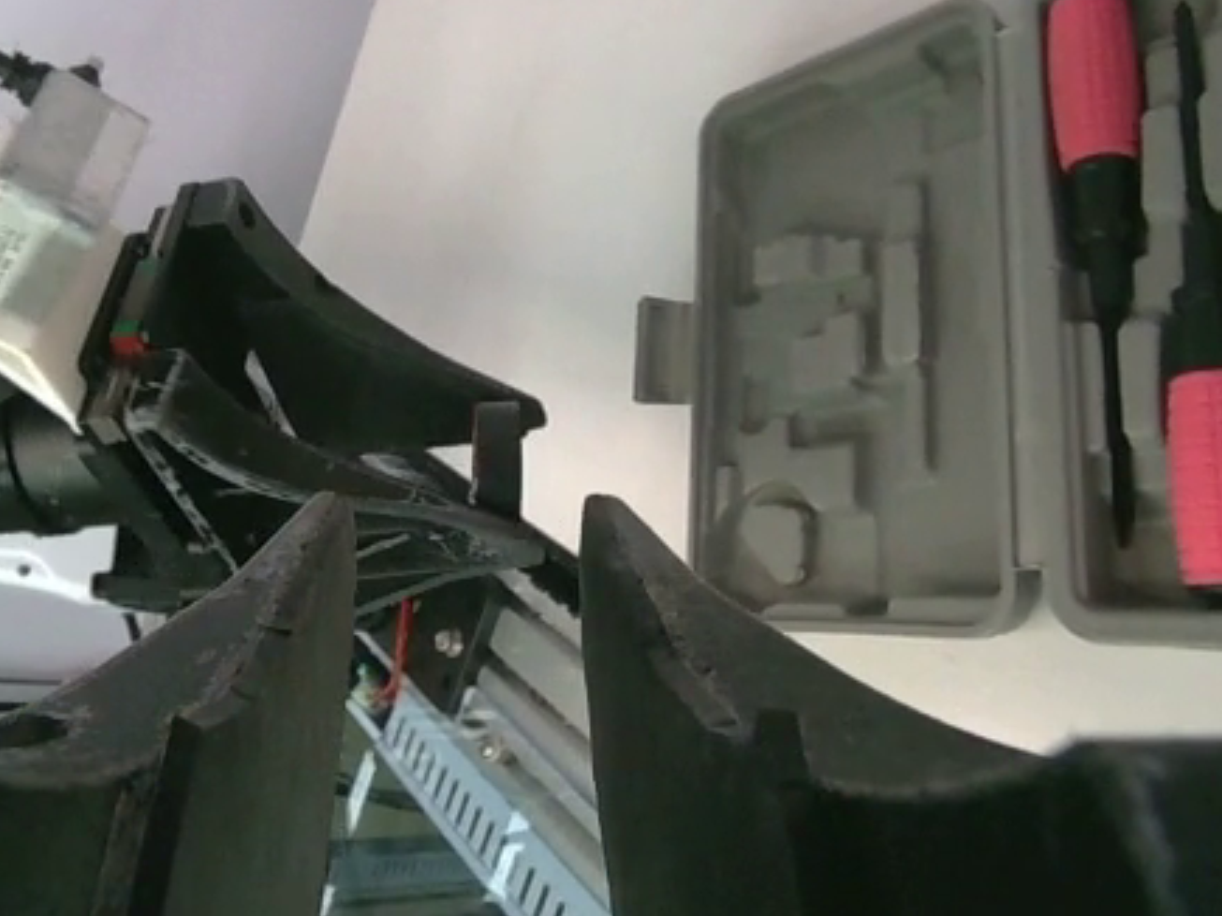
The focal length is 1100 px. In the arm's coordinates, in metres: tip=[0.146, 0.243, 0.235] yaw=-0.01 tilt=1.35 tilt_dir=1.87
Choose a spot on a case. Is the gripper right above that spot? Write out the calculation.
Case: pixel (883, 347)
Spot straight below the gripper: (1148, 601)
Gap right in the picture ≈ -0.070 m
Gap up in the picture ≈ 0.088 m
Picture right, in the arm's axes = (cos(yaw), sin(yaw)) = (cos(-0.01), sin(-0.01)) = (1.000, -0.010)
Picture up, in the arm's axes = (-sin(yaw), cos(yaw)) = (0.010, 1.000)
Move = gap right × picture right + gap up × picture up = -0.070 × (1.000, -0.010) + 0.088 × (0.010, 1.000) = (-0.069, 0.089) m
New position = tip + move = (0.146, 0.243) + (-0.069, 0.089) = (0.077, 0.332) m
Length of the move = √((-0.069)² + 0.089²) = 0.113 m
Lined up (within 0.02 m)? 0.113 ≥ 0.02, so no
